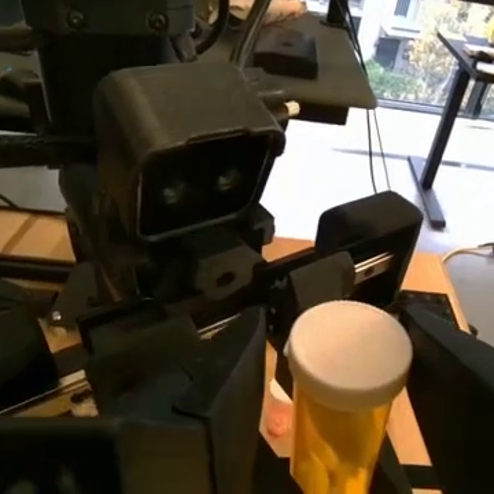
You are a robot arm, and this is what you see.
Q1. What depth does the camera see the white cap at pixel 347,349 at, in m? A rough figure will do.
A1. Estimated at 0.09m.

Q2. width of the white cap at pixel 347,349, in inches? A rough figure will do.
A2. My estimate is 1in.

